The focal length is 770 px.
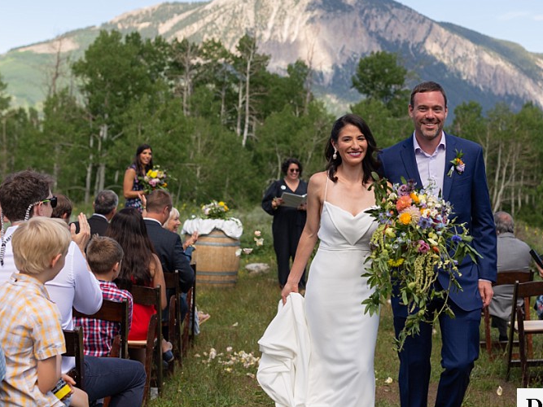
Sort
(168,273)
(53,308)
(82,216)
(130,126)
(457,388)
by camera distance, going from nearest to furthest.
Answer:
(53,308)
(457,388)
(82,216)
(168,273)
(130,126)

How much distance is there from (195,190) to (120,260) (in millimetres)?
33731

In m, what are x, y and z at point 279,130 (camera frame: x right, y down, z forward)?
(0.56, -5.01, 53.16)

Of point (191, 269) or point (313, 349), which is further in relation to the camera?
point (191, 269)

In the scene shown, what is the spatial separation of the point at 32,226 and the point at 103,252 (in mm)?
1949

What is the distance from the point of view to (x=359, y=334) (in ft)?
16.9

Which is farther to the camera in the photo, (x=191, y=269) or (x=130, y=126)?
(x=130, y=126)

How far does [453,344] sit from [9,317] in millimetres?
2567

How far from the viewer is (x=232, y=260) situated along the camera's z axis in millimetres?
13162

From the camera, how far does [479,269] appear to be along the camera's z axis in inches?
191

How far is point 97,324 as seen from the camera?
5551 millimetres

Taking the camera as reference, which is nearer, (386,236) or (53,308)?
(53,308)

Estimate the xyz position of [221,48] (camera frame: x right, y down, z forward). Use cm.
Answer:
(-432, -1329, 6639)

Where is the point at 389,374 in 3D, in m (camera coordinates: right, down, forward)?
(1.14, 1.66, 7.51)

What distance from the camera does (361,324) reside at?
5158 mm

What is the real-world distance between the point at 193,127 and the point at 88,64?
8.56 meters

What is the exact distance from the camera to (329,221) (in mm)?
5136

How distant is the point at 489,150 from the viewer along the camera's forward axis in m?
74.6

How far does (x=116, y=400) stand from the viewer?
4.94 m

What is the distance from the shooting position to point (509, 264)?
8.31 meters

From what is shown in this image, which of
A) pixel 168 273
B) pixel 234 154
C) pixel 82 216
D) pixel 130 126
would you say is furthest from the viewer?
pixel 234 154

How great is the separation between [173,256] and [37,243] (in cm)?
411

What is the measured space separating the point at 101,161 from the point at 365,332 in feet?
135
